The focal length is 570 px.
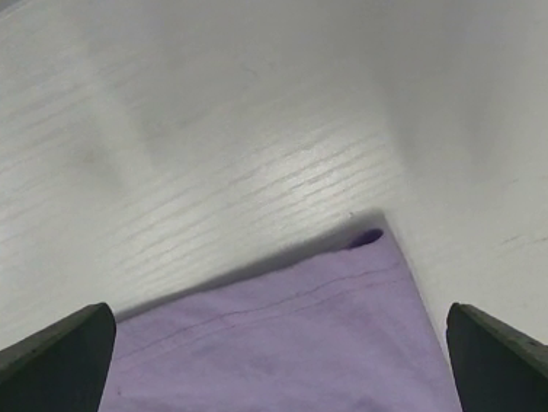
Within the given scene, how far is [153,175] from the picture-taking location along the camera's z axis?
0.181m

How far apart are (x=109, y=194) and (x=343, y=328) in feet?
0.317

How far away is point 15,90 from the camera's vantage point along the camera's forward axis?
169 millimetres

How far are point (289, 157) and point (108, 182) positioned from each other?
0.190 feet

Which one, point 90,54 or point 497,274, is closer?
point 90,54

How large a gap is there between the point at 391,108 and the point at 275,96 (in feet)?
0.114

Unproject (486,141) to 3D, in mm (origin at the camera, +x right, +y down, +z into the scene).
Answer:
(66, -20, 177)

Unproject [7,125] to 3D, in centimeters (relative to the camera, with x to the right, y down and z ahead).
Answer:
(-8.0, -2.4, 17.3)

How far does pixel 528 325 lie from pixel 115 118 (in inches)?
6.58

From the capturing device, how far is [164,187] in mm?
184

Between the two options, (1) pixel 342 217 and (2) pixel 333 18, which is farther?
(1) pixel 342 217

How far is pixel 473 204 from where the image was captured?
18.8 centimetres

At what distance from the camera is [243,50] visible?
0.536 ft

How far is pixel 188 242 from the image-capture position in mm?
193

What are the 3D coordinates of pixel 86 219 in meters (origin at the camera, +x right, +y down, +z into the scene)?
(-0.062, 0.004, 0.189)

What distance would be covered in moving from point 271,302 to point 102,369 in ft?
0.254

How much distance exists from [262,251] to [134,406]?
0.093 metres

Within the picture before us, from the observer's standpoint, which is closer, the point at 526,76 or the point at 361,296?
the point at 526,76

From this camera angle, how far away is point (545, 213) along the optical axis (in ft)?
0.623

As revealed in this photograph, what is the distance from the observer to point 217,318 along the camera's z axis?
20.9 cm

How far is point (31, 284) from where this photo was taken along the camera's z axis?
201mm
